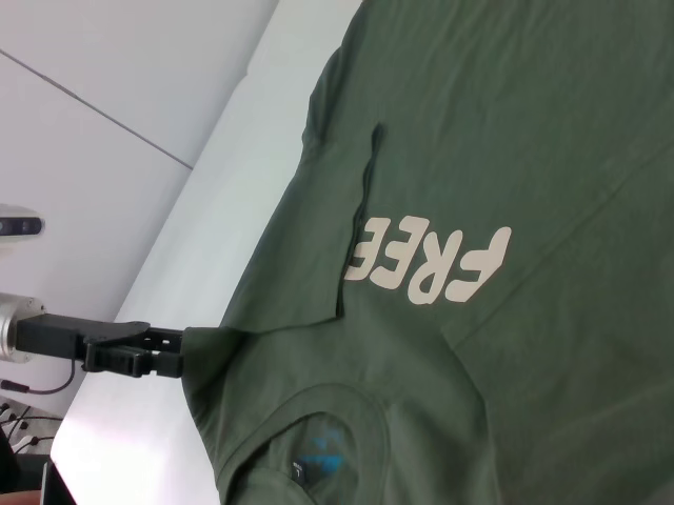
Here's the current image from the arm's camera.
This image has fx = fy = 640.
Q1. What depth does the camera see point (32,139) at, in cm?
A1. approx. 87.9 centimeters

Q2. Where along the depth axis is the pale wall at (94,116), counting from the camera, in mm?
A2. approx. 921 millimeters

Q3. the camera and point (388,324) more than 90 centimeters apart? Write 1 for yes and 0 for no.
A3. 0

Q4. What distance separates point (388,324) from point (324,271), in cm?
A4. approx. 10.8 centimeters

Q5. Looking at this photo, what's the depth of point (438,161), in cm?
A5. approx. 46.5 centimeters

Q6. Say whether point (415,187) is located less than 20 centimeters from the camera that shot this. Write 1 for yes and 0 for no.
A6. 0

